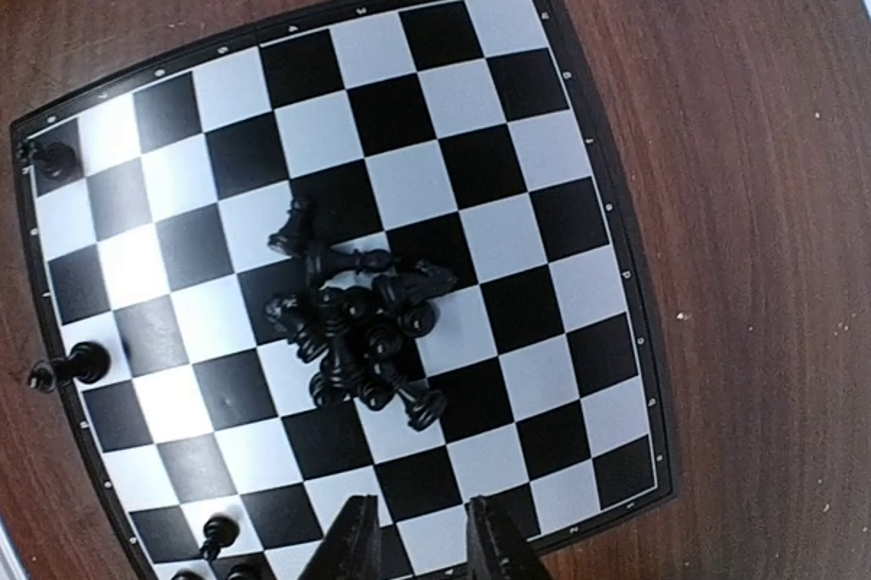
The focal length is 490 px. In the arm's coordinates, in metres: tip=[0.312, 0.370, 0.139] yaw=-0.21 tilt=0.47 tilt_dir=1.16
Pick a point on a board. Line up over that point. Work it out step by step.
Board: pixel (431, 110)
Going straight down, the gripper lands at: (396, 402)
Error right in the image ~ 0.016 m
Error up in the image ~ 0.123 m
Image right, in the arm's axes = (cos(yaw), sin(yaw)) = (cos(-0.21), sin(-0.21)) = (0.978, -0.208)
Image up, in the arm's axes = (-sin(yaw), cos(yaw)) = (0.208, 0.978)
Move = error right * image right + error up * image up = 0.016 * (0.978, -0.208) + 0.123 * (0.208, 0.978) = (0.041, 0.117) m
New position = tip + move = (0.312, 0.370) + (0.041, 0.117) = (0.353, 0.487) m
Distance to move = sqrt(0.041**2 + 0.117**2) = 0.124 m
Lined up before the move (within 0.02 m)? 0.124 >= 0.02, so no
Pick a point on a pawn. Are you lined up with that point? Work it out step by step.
Pawn: pixel (87, 363)
Going straight down, the gripper lands at: (396, 402)
Error right in the image ~ -0.136 m
Error up in the image ~ 0.016 m
Image right, in the arm's axes = (cos(yaw), sin(yaw)) = (cos(-0.21), sin(-0.21)) = (0.978, -0.208)
Image up, in the arm's axes = (-sin(yaw), cos(yaw)) = (0.208, 0.978)
Move = error right * image right + error up * image up = -0.136 * (0.978, -0.208) + 0.016 * (0.208, 0.978) = (-0.130, 0.044) m
New position = tip + move = (0.312, 0.370) + (-0.130, 0.044) = (0.182, 0.414) m
Distance to move = sqrt((-0.130)**2 + 0.044**2) = 0.137 m
Lined up (within 0.02 m)? 0.137 >= 0.02, so no
